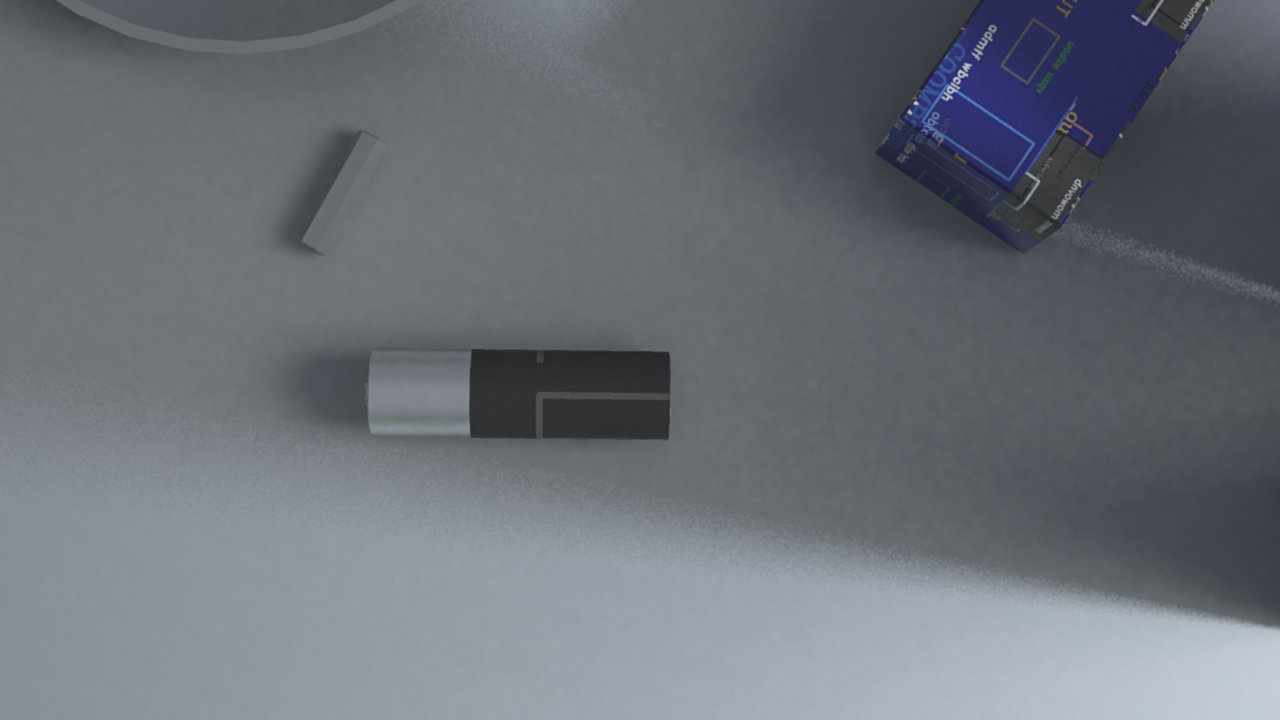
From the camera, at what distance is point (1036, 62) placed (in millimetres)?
454

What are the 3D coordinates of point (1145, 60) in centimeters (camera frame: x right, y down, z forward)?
(11.4, -6.8, 45.5)

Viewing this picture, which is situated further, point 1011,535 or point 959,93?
point 1011,535

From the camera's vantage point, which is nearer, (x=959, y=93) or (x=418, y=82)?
(x=959, y=93)

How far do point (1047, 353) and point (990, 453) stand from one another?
0.093 feet

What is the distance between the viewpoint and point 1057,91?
45.3 centimetres

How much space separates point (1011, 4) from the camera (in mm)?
455

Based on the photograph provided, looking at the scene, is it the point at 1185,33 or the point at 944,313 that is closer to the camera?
the point at 1185,33

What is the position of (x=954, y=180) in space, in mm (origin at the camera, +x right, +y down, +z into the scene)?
(73, -42, 469)

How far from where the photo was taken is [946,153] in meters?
0.45

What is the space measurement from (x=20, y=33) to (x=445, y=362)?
0.443 feet

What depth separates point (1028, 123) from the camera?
0.45 meters

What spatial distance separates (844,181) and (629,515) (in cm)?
9.7

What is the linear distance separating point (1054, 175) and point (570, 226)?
11.6 centimetres

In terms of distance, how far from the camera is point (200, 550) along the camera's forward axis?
1.570 feet

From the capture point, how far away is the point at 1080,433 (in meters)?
0.49

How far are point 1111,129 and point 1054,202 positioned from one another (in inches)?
0.84

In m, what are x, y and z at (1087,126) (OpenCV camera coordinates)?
(0.101, -0.053, 0.453)

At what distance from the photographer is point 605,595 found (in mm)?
480

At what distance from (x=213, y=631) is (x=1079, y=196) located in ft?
0.74

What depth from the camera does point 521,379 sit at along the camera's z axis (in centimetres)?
46.4
